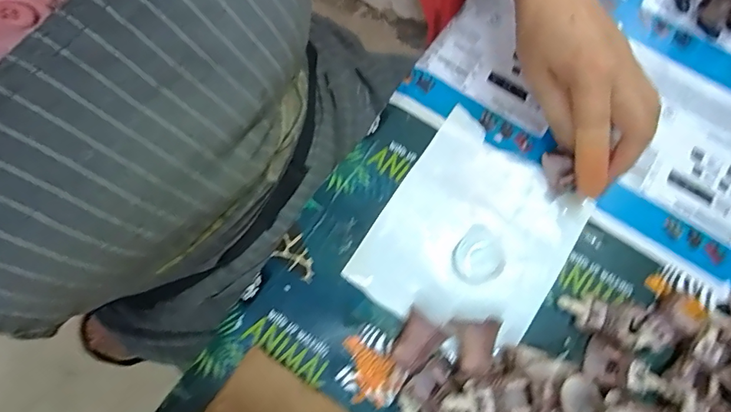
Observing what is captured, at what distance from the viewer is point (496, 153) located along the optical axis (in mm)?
319

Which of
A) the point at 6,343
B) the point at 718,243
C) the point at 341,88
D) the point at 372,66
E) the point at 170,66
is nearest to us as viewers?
the point at 170,66

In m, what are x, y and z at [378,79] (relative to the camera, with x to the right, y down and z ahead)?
(0.014, -0.127, 0.449)

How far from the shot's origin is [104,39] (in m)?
0.183

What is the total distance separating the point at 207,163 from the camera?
229mm

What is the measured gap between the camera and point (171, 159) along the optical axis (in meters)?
0.216

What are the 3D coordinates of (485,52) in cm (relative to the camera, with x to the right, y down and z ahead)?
(9.3, -11.8, 33.7)

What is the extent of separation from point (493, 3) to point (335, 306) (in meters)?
0.259

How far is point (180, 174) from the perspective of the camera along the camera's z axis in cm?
22.1

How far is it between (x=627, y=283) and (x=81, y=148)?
1.032 feet

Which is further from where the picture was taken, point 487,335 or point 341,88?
point 341,88

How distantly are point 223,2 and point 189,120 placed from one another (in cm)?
5.5

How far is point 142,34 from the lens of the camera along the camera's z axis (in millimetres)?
189

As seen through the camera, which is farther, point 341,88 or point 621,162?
point 341,88

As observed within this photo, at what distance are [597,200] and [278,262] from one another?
0.733 ft

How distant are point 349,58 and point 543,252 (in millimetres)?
273

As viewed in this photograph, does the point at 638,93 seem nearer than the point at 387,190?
Yes

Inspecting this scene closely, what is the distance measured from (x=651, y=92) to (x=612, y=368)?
172mm

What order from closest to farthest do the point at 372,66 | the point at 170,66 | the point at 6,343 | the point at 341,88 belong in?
the point at 170,66
the point at 341,88
the point at 372,66
the point at 6,343

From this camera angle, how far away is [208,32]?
203 mm

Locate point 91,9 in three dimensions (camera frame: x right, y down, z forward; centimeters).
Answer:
(-10.1, -7.3, 17.4)

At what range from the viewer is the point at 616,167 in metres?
0.281

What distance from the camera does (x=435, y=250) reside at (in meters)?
0.303
